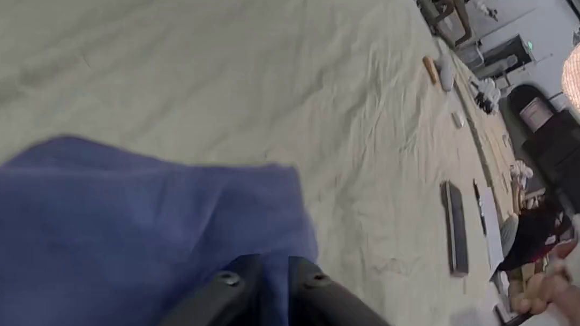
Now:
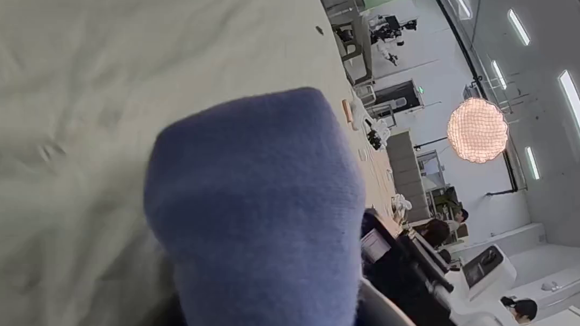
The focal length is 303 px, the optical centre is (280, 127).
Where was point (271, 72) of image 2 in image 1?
[270, 26]
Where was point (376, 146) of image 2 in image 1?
[488, 110]
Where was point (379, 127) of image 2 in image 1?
[487, 88]
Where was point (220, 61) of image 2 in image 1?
[156, 22]
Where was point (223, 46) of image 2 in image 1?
[166, 5]
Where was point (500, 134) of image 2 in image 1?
out of view
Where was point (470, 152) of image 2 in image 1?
out of view
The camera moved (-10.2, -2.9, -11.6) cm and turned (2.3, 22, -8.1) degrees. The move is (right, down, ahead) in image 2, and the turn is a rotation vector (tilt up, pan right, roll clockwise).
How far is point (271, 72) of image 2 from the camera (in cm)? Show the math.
Match in image 1: (270, 26)
Lens distortion: small
Without the rotation = (270, 26) rotated by (-2.3, -22, 8.1) degrees = (163, 23)
Disparity in x = 163 - 271 = -108 px
Pixels from centre = 163 - 280 = -117 px
Depth = (focal length * move right - pixels from centre * move ahead) / disparity = (303 * (-10.2) - (-117) * (-11.6)) / (-108) = (-3090.6 - 1357.2) / (-108) = -4447.8 / (-108) = 41.2 cm
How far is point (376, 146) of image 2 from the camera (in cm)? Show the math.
Match in image 1: (488, 110)
Lens distortion: too large to triangulate
Depth by eye ≈ 257.6 cm
